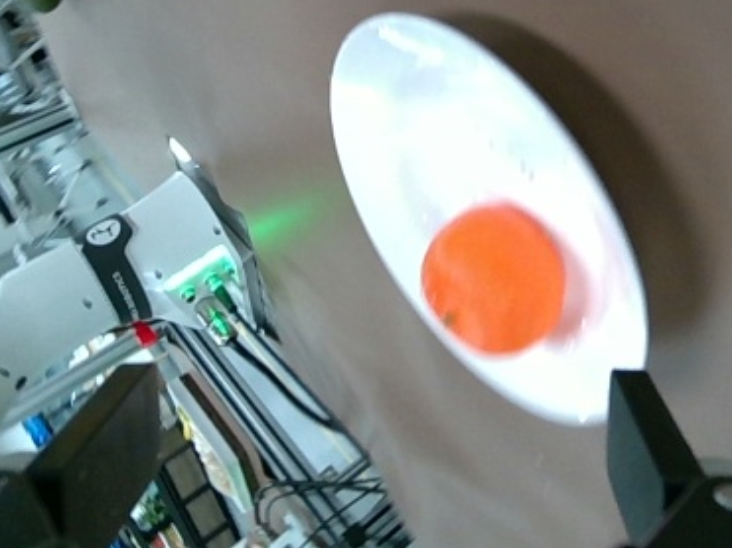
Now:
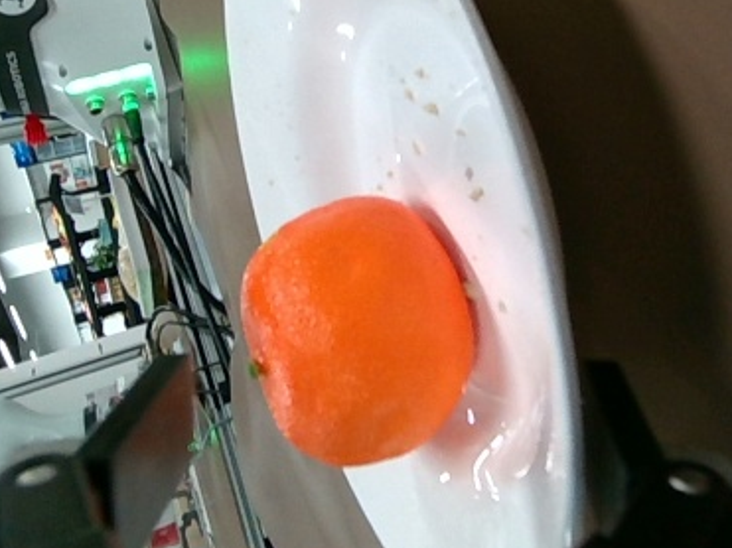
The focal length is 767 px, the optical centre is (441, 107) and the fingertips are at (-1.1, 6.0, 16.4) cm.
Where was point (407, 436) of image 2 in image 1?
[540, 326]
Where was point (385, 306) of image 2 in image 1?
[508, 252]
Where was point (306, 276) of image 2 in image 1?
[462, 254]
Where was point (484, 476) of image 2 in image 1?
[582, 327]
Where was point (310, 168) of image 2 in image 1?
[422, 220]
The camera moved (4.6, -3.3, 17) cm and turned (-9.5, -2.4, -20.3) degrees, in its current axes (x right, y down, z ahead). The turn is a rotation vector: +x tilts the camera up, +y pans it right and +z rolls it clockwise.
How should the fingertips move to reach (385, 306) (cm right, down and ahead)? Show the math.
Same point in image 1: (508, 252)
Lens distortion: small
Corrected for the turn = (508, 252) rotated by (9.5, 2.4, 20.3) degrees = (507, 145)
Parallax in y = 145 - 306 = -161 px
Pixels from centre = 145 - 107 = 38 px
Depth = (focal length * move down - pixels from centre * move ahead) / parallax = (767 * (-3.3) - 38 * 17) / (-161) = (-2531.1 - 646) / (-161) = -3177.1 / (-161) = 19.7 cm
Right of the camera = (x - centre x) * depth / focal length = (385 - 441) * 19.7 / 767 = -1.4 cm
Down from the camera = (y - centre y) * depth / focal length = (306 - 107) * 19.7 / 767 = 5.1 cm
From the fingertips = (right, down, depth) - fingertips = (-1.4, 5.1, 19.7) - (-1.1, 6.0, 16.4) = (-0.3, -0.9, 3.3) cm
If I closed now, would that point be between the fingertips? no
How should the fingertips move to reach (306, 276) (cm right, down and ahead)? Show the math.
Same point in image 1: (462, 254)
Lens distortion: small
Corrected for the turn = (462, 254) rotated by (9.5, 2.4, 20.3) degrees = (464, 131)
Parallax in x = 464 - 306 = 158 px
Pixels from centre = 464 - 441 = 23 px
Depth = (focal length * move right - pixels from centre * move ahead) / parallax = (767 * 4.6 - 23 * 17) / 158 = (3528.2 - 391) / 158 = 3137.2 / 158 = 19.9 cm
Right of the camera = (x - centre x) * depth / focal length = (306 - 441) * 19.9 / 767 = -3.5 cm
Down from the camera = (y - centre y) * depth / focal length = (276 - 107) * 19.9 / 767 = 4.4 cm
From the fingertips = (right, down, depth) - fingertips = (-3.5, 4.4, 19.9) - (-1.1, 6.0, 16.4) = (-2.4, -1.6, 3.5) cm
If I closed now, would that point be between the fingertips? no
